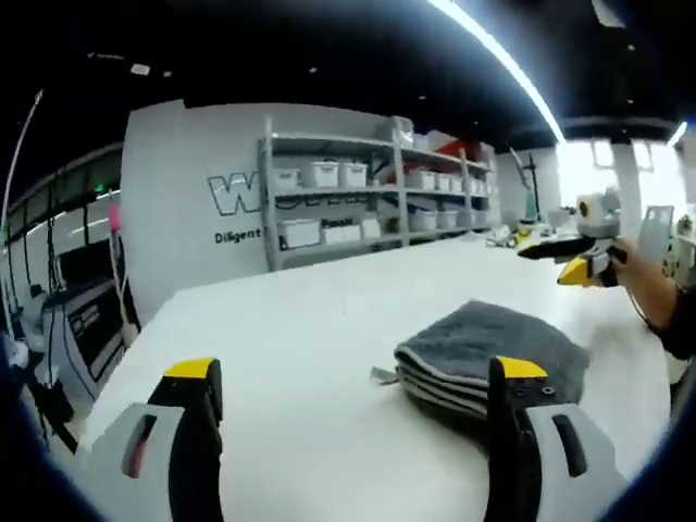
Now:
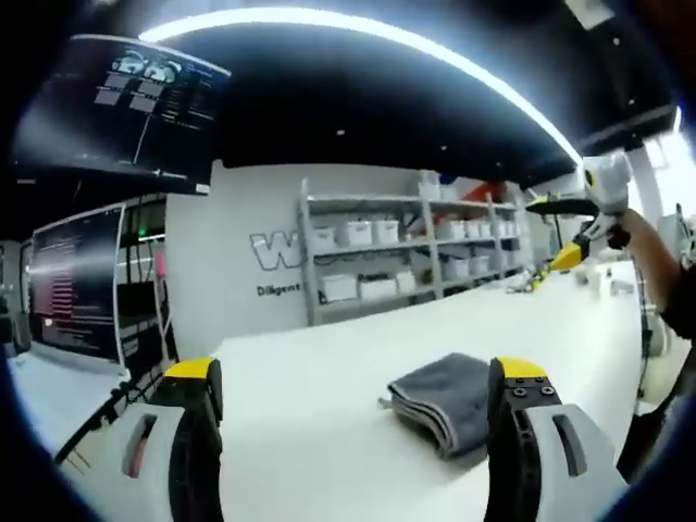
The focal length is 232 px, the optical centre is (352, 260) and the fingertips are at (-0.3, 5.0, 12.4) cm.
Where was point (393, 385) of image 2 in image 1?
[405, 350]
